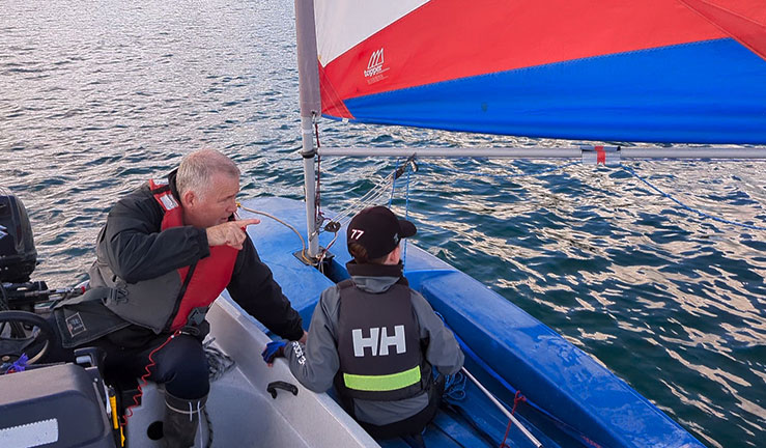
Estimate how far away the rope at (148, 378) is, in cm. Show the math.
Opposite edges: (172, 333), (123, 427)
Real size: about 37.4 cm
Size in pixels = sqrt((172 - 123)^2 + (427 - 333)^2) = 106 px
Focal length: about 610 px
Distance from the camera = focal length * real size / size in pixels = 610 * 37.4 / 106 = 215.2 cm
